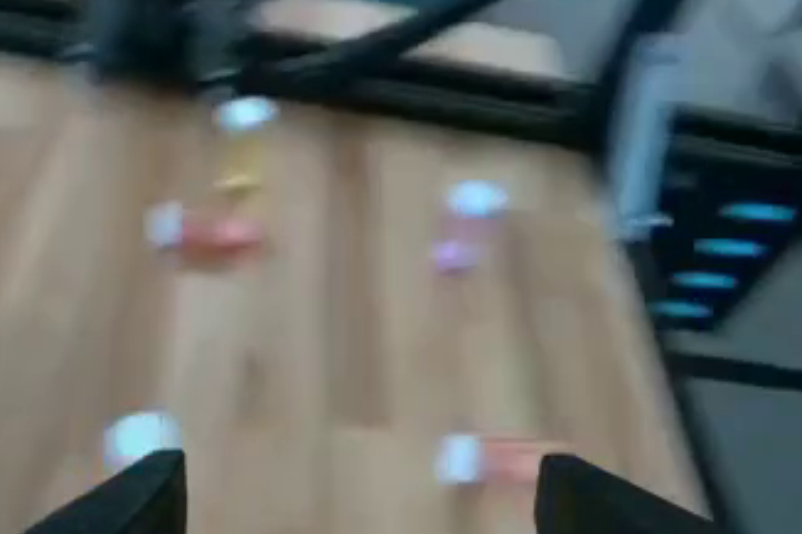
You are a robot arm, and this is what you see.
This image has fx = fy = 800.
- My fingers vs the white cap seen at <143, 424>: how far apart, left to right? Measure in cm. Return JSON. Count right as positive.
- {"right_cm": -8.3}
- The white cap seen at <143, 424>: how far in front of the fingers, along the direction the hand points? Measure in cm. Return JSON.
- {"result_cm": 22.8}
